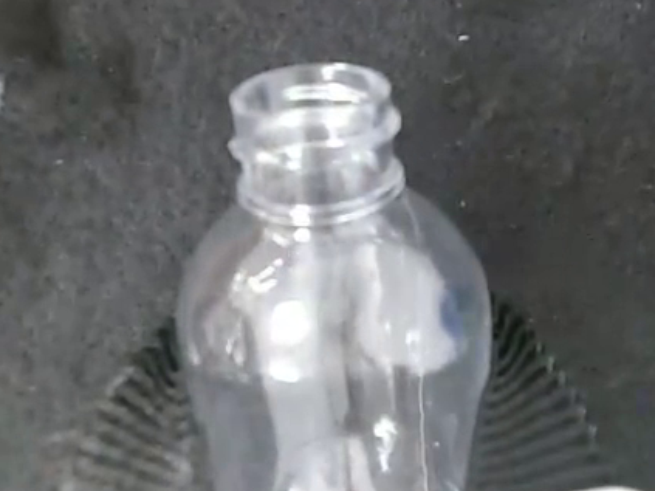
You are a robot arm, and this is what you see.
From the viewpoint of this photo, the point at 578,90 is 12.7 cm away.
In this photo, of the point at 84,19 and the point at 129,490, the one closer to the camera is the point at 129,490.
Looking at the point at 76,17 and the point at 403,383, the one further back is the point at 76,17.
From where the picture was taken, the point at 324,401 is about 10.0 cm away.
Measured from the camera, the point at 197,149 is 13.4 cm away.
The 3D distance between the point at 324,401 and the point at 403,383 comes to 1.2 cm.
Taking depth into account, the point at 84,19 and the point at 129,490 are 8.4 cm apart.
